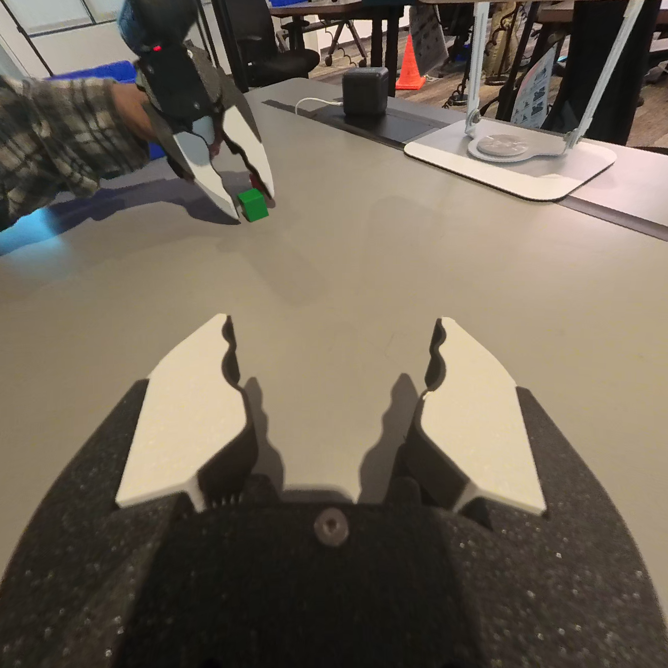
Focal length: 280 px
Input: Depth of the surface at x=193, y=289 from the viewer, in centimeters? Roughly is fine. Write numbers in words.
Output: twenty-seven centimetres
Input: Depth of the surface at x=42, y=17 from the viewer, in centimeters? Roughly is fine. Write numbers in words.
Output: three hundred five centimetres
Input: Depth of the surface at x=214, y=461 from the viewer, in centimeters? Roughly is fine. Write numbers in words.
Output: six centimetres
Input: Depth of the surface at x=462, y=270 from the viewer, in centimeters? Roughly is fine. Write numbers in words.
Output: twenty-five centimetres
